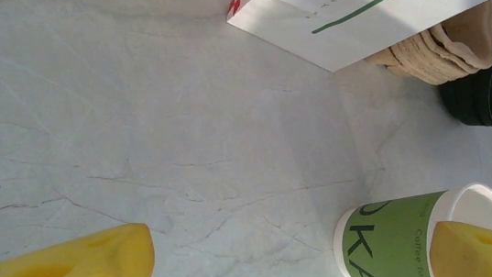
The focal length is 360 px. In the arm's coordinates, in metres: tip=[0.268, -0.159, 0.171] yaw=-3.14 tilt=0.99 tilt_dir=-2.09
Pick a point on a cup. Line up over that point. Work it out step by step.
Cup: at (403, 251)
Going straight down, the gripper lands at: (131, 240)
Gap right in the picture ≈ 0.144 m
Gap up in the picture ≈ -0.007 m
Picture right, in the arm's axes = (cos(yaw), sin(yaw)) = (cos(-3.14), sin(-3.14)) = (-1.000, -0.002)
Picture up, in the arm's axes = (-sin(yaw), cos(yaw)) = (0.002, -1.000)
Move = gap right × picture right + gap up × picture up = 0.144 × (-1.000, -0.002) + (-0.007) × (0.002, -1.000) = (-0.144, 0.007) m
Goal = tip + move = (0.268, -0.159) + (-0.144, 0.007) = (0.124, -0.152) m
Length of the move = √((-0.144)² + 0.007²) = 0.144 m
Already lined up (within 0.02 m)? 0.144 ≥ 0.02, so no
